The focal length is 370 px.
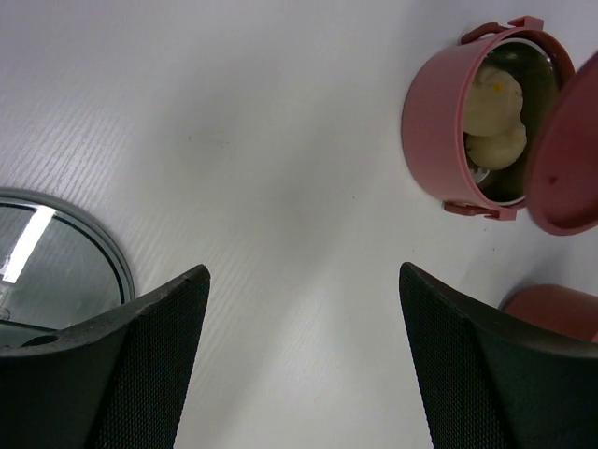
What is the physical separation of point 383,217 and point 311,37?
160 mm

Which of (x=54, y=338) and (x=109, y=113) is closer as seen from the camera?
(x=54, y=338)

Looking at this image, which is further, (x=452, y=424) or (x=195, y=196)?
(x=195, y=196)

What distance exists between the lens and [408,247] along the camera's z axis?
35.0 centimetres

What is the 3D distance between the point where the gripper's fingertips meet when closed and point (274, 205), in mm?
142

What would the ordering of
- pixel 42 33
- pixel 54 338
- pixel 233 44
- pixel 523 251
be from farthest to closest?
pixel 523 251, pixel 233 44, pixel 42 33, pixel 54 338

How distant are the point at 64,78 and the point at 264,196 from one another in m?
0.146

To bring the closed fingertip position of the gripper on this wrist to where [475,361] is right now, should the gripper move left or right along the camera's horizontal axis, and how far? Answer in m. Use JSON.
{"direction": "right", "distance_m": 0.040}

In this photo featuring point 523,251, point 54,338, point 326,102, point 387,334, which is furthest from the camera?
point 523,251

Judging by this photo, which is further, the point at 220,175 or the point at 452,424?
the point at 220,175

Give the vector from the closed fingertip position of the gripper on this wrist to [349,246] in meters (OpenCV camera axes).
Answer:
(0.042, 0.000, 0.173)

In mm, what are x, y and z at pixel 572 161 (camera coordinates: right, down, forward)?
(178, -43, 240)

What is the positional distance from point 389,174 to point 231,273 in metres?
0.161

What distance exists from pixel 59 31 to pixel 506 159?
1.167ft

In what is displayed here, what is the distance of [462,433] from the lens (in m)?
0.089

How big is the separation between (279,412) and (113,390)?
280 millimetres

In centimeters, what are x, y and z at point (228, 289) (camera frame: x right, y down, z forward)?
(-5.8, 4.9, 28.2)

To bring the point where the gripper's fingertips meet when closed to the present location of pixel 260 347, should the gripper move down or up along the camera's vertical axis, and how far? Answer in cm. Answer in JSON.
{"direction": "down", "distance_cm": 8.2}

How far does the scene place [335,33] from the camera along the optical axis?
0.918 ft

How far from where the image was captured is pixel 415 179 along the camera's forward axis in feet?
1.102

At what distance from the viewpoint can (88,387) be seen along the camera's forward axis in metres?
0.067

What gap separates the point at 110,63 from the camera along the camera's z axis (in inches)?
8.79

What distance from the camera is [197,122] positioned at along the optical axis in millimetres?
251

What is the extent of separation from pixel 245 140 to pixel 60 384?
0.225 metres

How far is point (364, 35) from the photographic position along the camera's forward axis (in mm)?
290

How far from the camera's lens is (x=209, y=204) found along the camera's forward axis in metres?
0.264

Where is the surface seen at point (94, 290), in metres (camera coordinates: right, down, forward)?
(-0.136, 0.042, 0.235)
